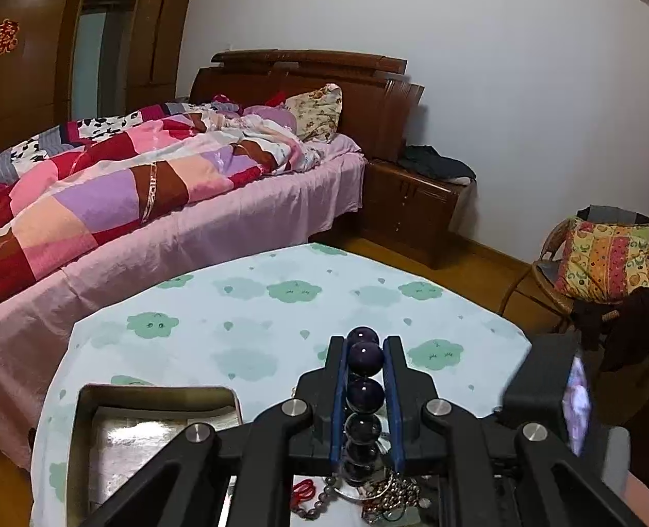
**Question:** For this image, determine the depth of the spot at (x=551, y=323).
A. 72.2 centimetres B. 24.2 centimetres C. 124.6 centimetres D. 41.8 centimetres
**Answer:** C.

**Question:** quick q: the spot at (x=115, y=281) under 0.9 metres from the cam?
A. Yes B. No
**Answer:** A.

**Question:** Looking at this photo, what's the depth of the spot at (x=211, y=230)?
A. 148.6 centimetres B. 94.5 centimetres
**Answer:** B.

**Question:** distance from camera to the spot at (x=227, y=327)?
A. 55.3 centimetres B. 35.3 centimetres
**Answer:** B.

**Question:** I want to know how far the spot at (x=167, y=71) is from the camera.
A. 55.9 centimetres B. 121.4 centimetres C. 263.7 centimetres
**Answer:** C.

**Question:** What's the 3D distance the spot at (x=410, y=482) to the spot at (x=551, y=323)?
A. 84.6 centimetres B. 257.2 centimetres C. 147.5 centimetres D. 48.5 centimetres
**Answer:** C.

